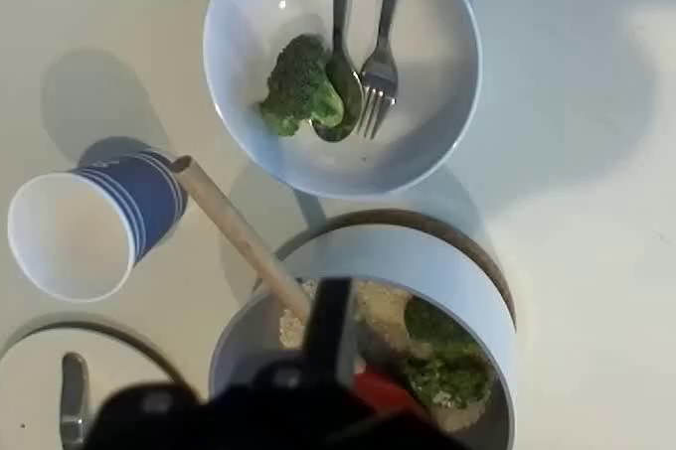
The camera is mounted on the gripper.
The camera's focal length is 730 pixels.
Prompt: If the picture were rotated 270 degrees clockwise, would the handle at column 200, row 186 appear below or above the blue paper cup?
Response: above

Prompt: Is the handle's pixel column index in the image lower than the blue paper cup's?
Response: no

